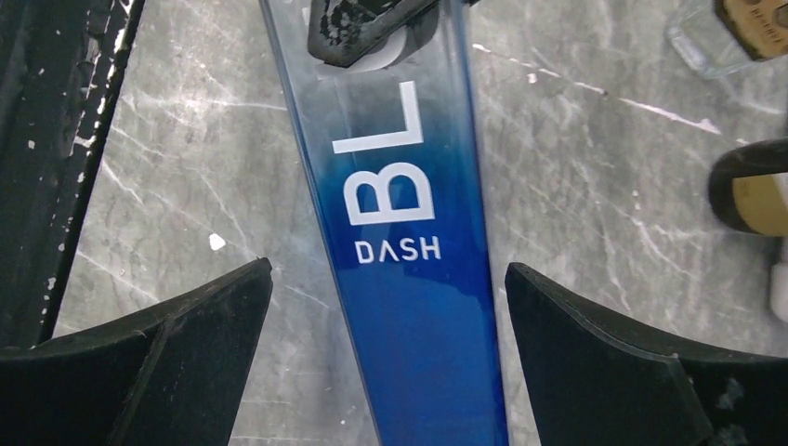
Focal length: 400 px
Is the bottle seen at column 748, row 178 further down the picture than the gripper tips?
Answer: No.
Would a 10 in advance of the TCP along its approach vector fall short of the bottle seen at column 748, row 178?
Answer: no
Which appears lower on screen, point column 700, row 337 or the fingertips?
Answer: In the picture, point column 700, row 337 appears lower than the fingertips.
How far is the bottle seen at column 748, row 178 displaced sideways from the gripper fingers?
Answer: It comes to 26.3 cm right.
